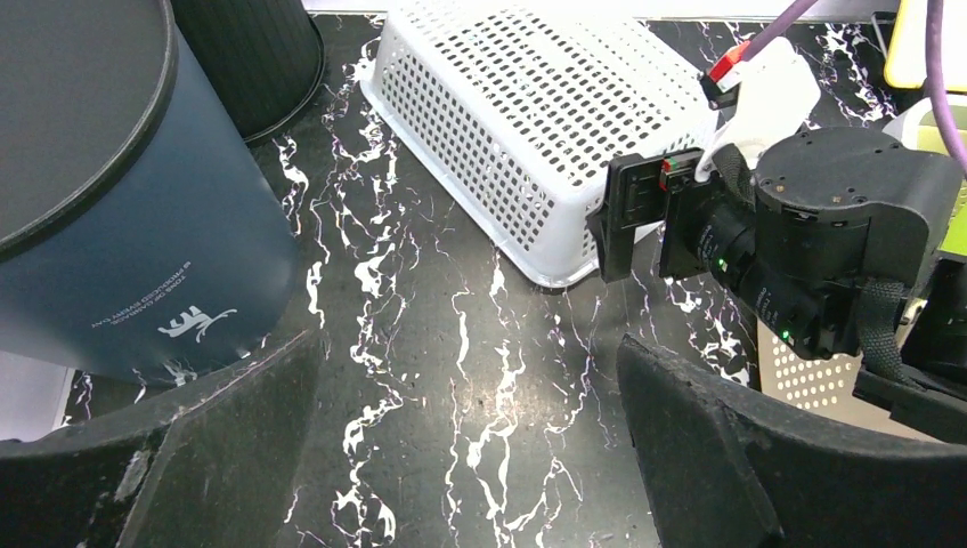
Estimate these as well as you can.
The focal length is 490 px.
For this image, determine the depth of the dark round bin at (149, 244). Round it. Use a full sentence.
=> The estimated depth of the dark round bin at (149, 244) from the camera is 0.27 meters.
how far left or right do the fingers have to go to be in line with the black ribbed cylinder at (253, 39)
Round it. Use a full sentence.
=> Relative to the jaws, the side-to-side position of the black ribbed cylinder at (253, 39) is 0.20 meters to the left.
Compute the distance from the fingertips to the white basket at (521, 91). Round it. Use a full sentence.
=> Right now, the white basket at (521, 91) is 0.35 meters from the gripper tips.
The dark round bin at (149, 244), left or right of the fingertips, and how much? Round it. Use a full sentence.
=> In the left-right direction, the dark round bin at (149, 244) is displaced from the claw by 0.18 meters to the left.
